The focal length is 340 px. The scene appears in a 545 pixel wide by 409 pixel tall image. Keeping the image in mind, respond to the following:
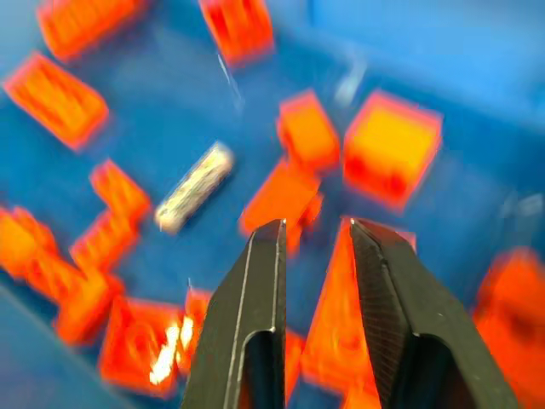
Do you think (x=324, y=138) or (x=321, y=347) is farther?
(x=324, y=138)

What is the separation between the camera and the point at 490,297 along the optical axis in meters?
0.127

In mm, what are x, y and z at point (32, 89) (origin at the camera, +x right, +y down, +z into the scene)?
(-142, -69, 200)

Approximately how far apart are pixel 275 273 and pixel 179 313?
0.086 metres

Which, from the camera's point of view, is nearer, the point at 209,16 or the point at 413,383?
the point at 413,383

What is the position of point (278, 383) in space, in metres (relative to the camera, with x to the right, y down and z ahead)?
(0.002, 0.035, 0.065)

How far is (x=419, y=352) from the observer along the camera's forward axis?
0.060m

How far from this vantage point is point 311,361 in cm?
12.0

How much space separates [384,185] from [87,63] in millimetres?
200

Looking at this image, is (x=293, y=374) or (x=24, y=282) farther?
(x=24, y=282)

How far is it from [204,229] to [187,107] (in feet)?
0.253

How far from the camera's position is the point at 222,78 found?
20.0 cm

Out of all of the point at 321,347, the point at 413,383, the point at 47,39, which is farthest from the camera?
the point at 47,39

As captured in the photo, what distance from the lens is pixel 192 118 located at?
19.2 centimetres

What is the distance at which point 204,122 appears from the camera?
0.189 m

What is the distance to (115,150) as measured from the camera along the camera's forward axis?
18.8 centimetres

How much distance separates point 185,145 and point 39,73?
4.30 inches

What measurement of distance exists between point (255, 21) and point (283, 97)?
0.164 ft

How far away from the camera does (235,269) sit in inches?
2.90

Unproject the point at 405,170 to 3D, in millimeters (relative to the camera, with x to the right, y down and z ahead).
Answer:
(57, -14, 138)

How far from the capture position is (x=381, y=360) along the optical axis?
7.1cm

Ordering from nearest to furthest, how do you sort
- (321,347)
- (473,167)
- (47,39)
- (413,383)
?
(413,383) < (321,347) < (473,167) < (47,39)

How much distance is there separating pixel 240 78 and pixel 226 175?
0.065 m
